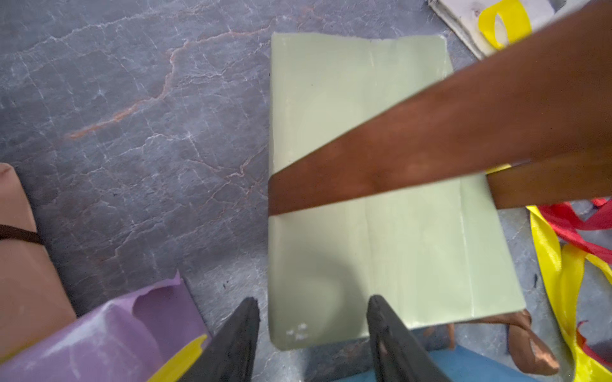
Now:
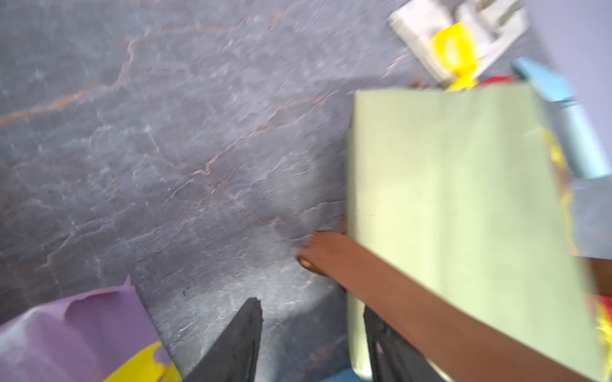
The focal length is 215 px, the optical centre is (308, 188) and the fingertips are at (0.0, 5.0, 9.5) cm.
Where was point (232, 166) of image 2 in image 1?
[264, 167]
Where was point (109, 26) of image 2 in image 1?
[154, 41]
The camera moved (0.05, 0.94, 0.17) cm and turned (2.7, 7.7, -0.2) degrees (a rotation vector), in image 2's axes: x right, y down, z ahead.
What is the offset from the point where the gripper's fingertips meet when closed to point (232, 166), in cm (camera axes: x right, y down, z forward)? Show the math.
Match in image 1: (264, 167)
Lens distortion: small, but non-square pixels can throw off triangulation
Estimated depth ~ 18.1 cm
Right of the camera = (x - centre x) * depth / focal length = (232 - 308) * 18.1 / 215 = -6.4 cm
Down from the camera = (y - centre y) * depth / focal length = (166 - 188) * 18.1 / 215 = -1.9 cm
Offset = (right, down, depth) - fingertips = (-6.4, -1.9, 18.1) - (0.0, 5.0, 9.5) = (-6.4, -6.9, 8.6) cm
If I closed now, would that point be between the fingertips? no
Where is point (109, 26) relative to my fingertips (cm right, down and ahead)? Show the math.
Match in image 1: (154, 41)
Lens distortion: small
With the camera's turn undone = (154, 41) rotated by (-2.7, -7.7, 0.2) degrees = (112, 39)
Shift in y = 39 - 26 = 13 px
Pixels from centre = 39 - 188 = -149 px
Depth = (focal length * move down - pixels from centre * move ahead) / shift = (215 * 0.94 - (-149) * 0.17) / 13 = (202.1 - (-25.33)) / 13 = 227.43 / 13 = 17.5 cm
Right of the camera ~ -16.3 cm
Down from the camera ~ -12.3 cm
Offset = (right, down, depth) - fingertips = (-16.3, -12.3, 17.5) - (0.0, 5.0, 9.5) = (-16.3, -17.3, 8.0) cm
If I closed now, would that point be between the fingertips? no
